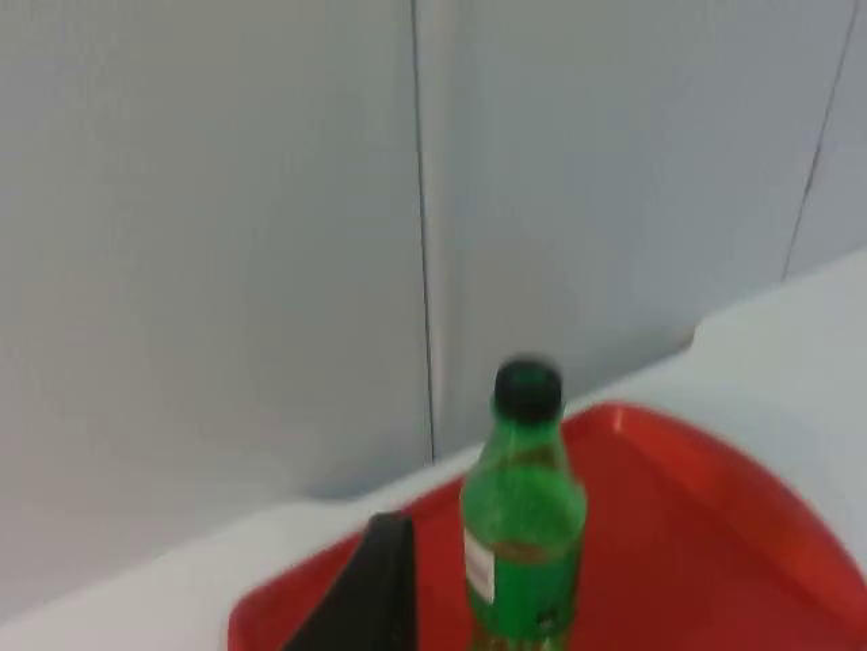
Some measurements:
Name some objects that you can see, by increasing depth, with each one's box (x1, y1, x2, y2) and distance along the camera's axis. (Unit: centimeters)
1. green bottle: [461, 357, 587, 651], 36.8 cm
2. red tray: [229, 404, 867, 651], 57.4 cm

